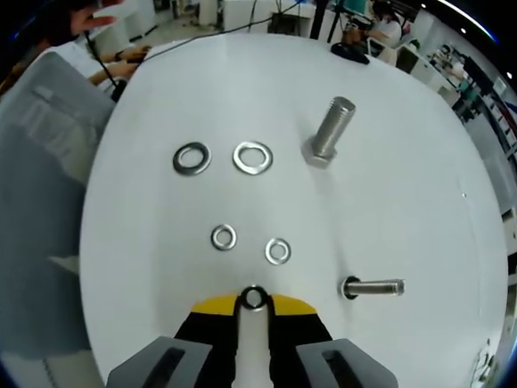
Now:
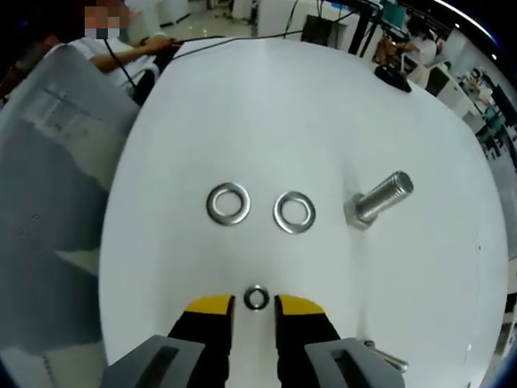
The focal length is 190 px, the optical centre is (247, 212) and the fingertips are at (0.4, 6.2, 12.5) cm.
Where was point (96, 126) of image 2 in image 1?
[77, 126]
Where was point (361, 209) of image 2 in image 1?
[316, 145]
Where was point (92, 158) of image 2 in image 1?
[74, 159]
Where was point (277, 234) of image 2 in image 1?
[238, 176]
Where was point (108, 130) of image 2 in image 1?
[87, 129]
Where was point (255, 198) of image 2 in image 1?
[215, 150]
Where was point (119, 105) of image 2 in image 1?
[98, 102]
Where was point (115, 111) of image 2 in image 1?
[94, 108]
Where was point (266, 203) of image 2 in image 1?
[225, 153]
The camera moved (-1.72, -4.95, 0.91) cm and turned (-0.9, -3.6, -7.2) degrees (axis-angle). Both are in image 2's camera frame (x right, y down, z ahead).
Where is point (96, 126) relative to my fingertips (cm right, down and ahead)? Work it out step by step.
Same point in image 1: (77, 126)
Lens distortion: too large to triangulate
Estimated depth ≈ 15.0 cm
Right of the camera ≈ -17.6 cm
Down from the camera ≈ -10.1 cm
Offset = (right, down, depth) − fingertips = (-17.6, -10.1, 15.0) − (0.4, 6.2, 12.5) = (-18.0, -16.3, 2.5) cm
Between the fingers? no
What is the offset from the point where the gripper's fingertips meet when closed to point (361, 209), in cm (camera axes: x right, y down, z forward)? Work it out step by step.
Same point in image 1: (316, 145)
Lens distortion: too large to triangulate
Estimated depth ≈ 13.4 cm
Right of the camera ≈ 9.2 cm
Down from the camera ≈ -0.3 cm
Offset = (right, down, depth) − fingertips = (9.2, -0.3, 13.4) − (0.4, 6.2, 12.5) = (8.8, -6.5, 0.9) cm
Between the fingers? no
